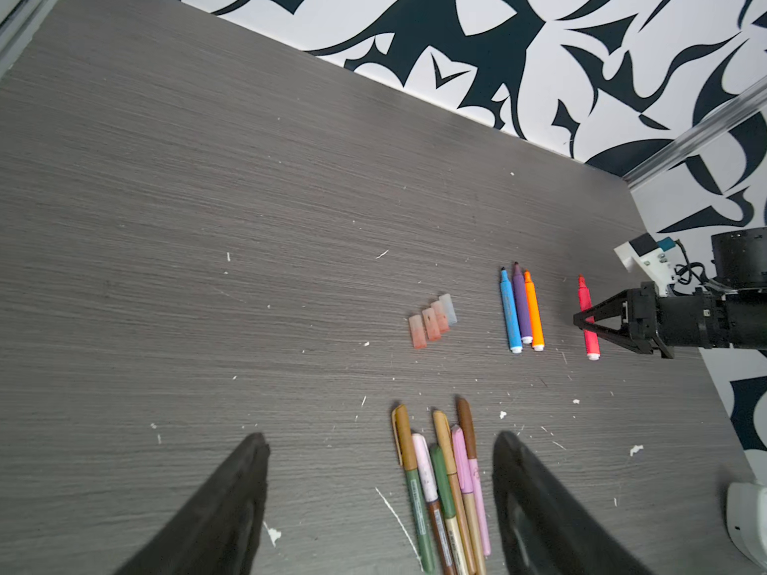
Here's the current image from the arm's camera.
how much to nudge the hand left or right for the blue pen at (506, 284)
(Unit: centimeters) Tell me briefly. Probably 19.7 cm right.
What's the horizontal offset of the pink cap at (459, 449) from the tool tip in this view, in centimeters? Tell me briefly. 9.3 cm right, more or less.
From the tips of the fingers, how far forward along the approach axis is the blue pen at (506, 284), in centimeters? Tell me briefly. 36.8 cm in the pointing direction.
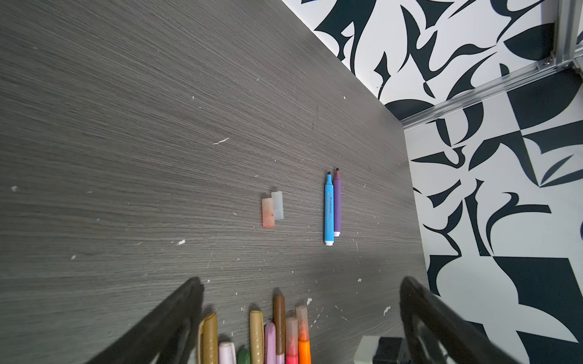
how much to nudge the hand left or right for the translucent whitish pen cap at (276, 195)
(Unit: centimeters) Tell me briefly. Probably 2.8 cm left.
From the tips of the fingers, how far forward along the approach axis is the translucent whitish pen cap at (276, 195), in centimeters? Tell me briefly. 18.0 cm in the pointing direction.
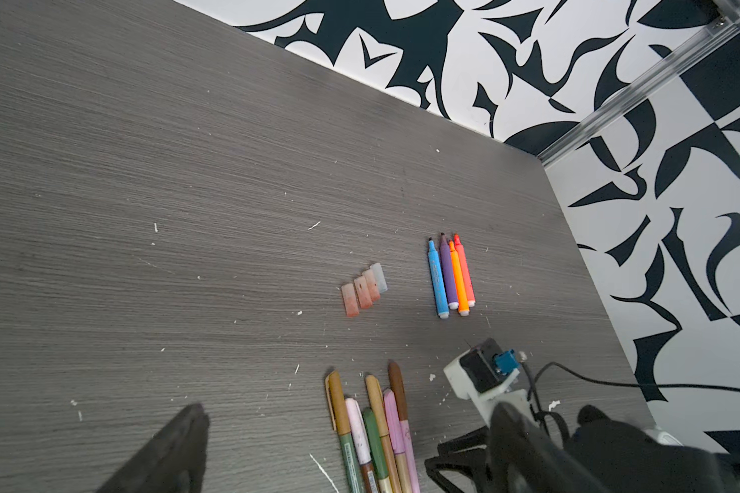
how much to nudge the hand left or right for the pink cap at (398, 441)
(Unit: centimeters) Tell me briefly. Probably 6.1 cm right.
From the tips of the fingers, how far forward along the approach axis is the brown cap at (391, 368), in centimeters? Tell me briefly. 23.3 cm in the pointing direction.
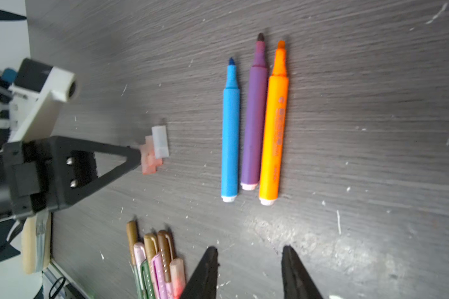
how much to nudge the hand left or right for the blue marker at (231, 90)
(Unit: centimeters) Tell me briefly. Probably 1.6 cm left.
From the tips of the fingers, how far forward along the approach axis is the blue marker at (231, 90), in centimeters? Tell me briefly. 12.2 cm in the pointing direction.
